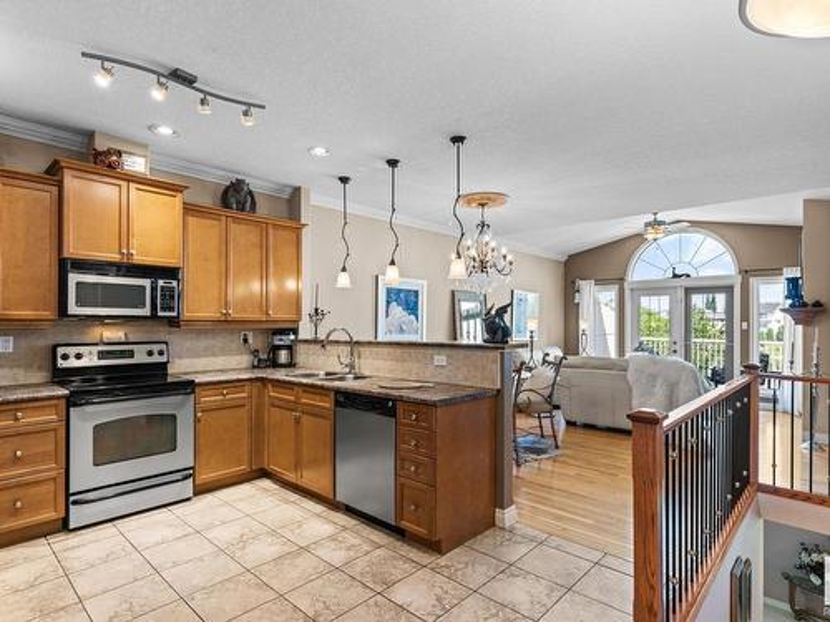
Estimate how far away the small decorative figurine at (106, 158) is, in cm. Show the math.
Edges: (92, 158), (122, 159)
Physical size ≈ 22.1 cm
Size in the image = √((122 − 92)² + (159 − 158)²) = 30 px
Focal length ≈ 470 px
Distance from the camera = focal length × physical size / size in the image = 470 × 22.1 / 30 = 346.2 cm
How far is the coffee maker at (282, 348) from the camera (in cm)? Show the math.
Edges: (282, 329), (282, 367)
Physical size ≈ 37.6 cm
Size in the image = 367 − 329 = 38 px
Distance from the camera = focal length × physical size / size in the image = 470 × 37.6 / 38 = 465.1 cm
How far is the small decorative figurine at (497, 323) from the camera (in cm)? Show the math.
Edges: (503, 304), (503, 344)
Physical size ≈ 28.6 cm
Size in the image = 344 − 304 = 40 px
Distance from the camera = focal length × physical size / size in the image = 470 × 28.6 / 40 = 336.1 cm
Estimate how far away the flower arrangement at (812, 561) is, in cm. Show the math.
Edges: (820, 546), (811, 582)
Physical size ≈ 32.1 cm
Size in the image = √((820 − 811)² + (582 − 546)²) = 37 px
Distance from the camera = focal length × physical size / size in the image = 470 × 32.1 / 37 = 407.8 cm
